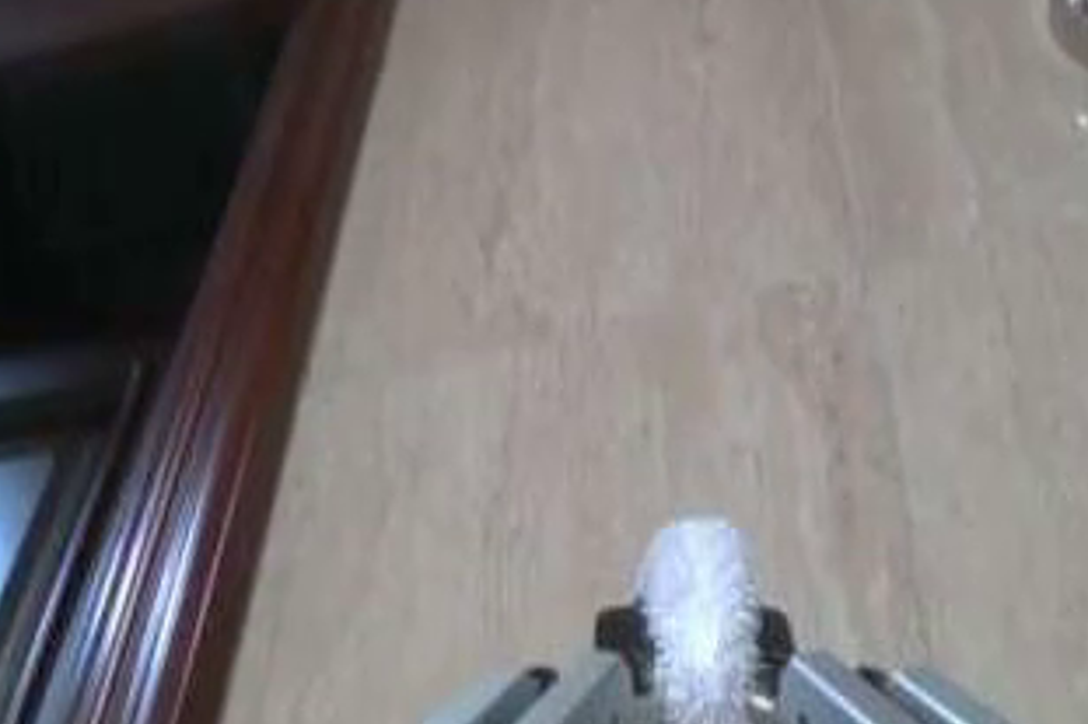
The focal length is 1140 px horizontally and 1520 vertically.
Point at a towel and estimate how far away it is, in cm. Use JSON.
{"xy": [697, 599], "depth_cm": 19.9}
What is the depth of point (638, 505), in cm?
42.4
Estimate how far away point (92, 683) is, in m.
0.41
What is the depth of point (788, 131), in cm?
54.3
